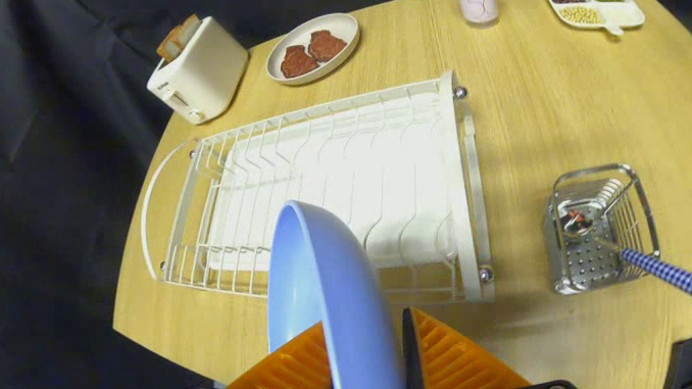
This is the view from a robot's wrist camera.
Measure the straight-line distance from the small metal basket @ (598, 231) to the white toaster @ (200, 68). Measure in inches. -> Around 25.8 inches.
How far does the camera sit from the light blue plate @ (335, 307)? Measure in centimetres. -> Around 10.3 centimetres.
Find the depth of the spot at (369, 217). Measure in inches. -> Around 14.7 inches.
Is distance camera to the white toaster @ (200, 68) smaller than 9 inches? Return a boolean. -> False
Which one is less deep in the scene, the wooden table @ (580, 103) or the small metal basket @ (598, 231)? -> The small metal basket.
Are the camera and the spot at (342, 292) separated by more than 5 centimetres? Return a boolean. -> True
